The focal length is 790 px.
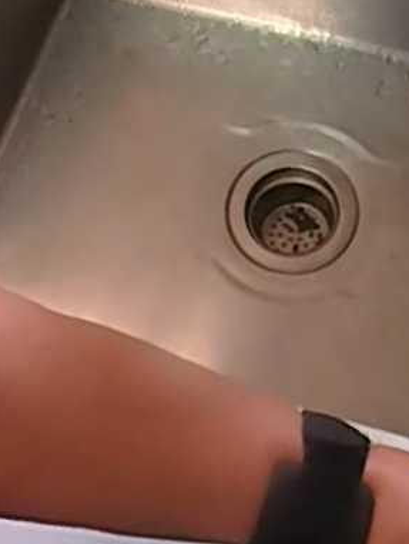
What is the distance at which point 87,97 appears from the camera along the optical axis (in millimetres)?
703

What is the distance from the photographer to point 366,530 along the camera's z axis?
0.277m

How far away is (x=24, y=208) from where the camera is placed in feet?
2.252

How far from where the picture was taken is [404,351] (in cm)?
61.6

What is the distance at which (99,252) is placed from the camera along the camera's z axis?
0.672m

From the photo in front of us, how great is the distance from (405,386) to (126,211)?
0.876 ft

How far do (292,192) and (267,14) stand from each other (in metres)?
0.162

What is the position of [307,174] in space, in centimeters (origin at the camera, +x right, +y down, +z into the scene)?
(8.8, -8.3, 67.1)

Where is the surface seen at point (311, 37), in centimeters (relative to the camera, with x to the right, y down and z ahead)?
(9.6, -21.0, 68.5)

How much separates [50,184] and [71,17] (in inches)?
6.39

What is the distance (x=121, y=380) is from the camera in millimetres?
281

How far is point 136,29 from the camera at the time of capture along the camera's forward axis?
71.2 cm

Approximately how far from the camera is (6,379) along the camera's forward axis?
0.270 metres

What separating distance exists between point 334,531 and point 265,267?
1.274 feet

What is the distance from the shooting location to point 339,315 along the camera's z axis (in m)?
0.635

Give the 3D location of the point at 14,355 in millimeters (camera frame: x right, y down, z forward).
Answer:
(-60, 25, 271)
